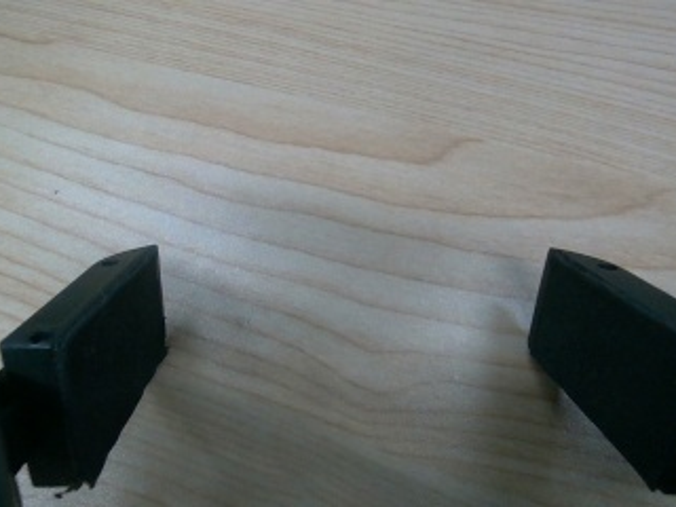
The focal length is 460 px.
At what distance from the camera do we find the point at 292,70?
0.457ft

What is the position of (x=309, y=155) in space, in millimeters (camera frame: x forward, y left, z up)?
(124, 8, 27)

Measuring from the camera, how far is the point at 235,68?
0.453ft

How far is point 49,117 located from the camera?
0.125 m

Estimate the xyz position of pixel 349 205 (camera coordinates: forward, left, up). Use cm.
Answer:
(11.8, -0.3, 1.2)

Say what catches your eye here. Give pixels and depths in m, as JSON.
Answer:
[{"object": "table", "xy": [298, 127], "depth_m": 0.129}]

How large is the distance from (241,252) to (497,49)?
0.105 m

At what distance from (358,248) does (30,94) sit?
0.108 m

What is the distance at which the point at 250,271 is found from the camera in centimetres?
10.7

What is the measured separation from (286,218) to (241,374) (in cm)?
4.0

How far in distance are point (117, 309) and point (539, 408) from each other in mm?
84

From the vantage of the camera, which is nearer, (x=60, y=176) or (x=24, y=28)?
(x=60, y=176)

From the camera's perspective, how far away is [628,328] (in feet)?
0.231

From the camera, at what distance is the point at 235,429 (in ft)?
0.298

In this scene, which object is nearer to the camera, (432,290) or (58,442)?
(58,442)

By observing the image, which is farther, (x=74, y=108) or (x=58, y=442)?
(x=74, y=108)

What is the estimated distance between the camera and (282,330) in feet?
0.331

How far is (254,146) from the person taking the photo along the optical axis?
12.4 centimetres
